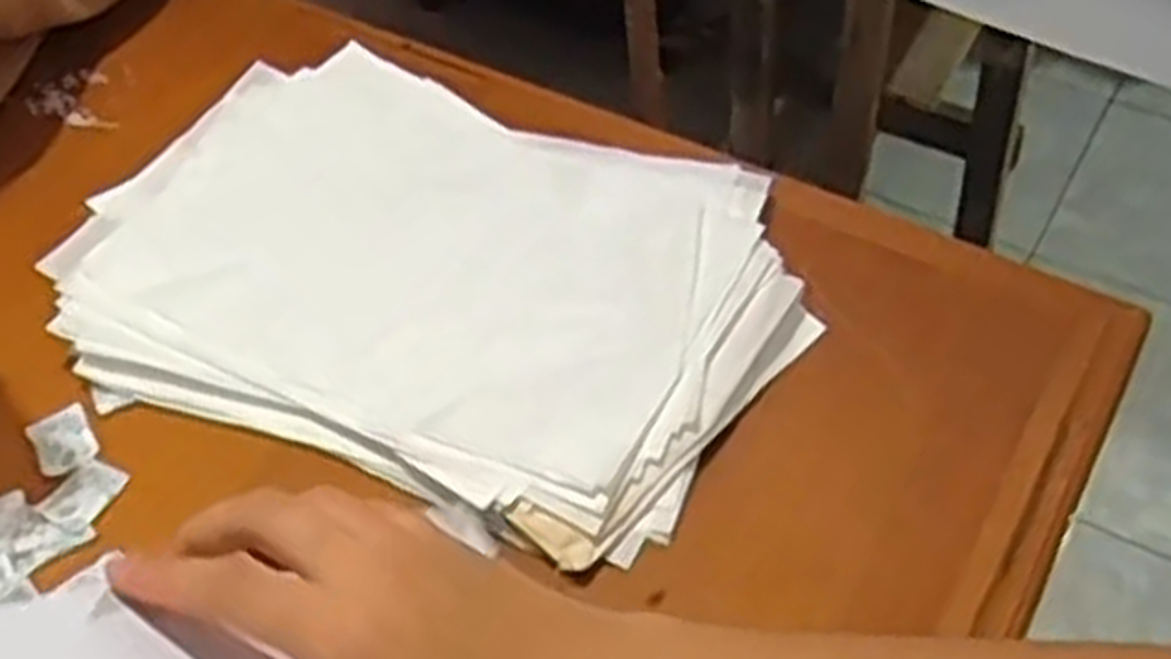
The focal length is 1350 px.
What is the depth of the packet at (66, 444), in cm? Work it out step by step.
Edges: (35, 456), (92, 427)
Real size ~ 3.4 cm
Size in pixels = sqrt((92 - 35)**2 + (456 - 427)**2) = 64 px
Depth = focal length * real size / size in pixels = 1350 * 3.4 / 64 = 71.7 cm
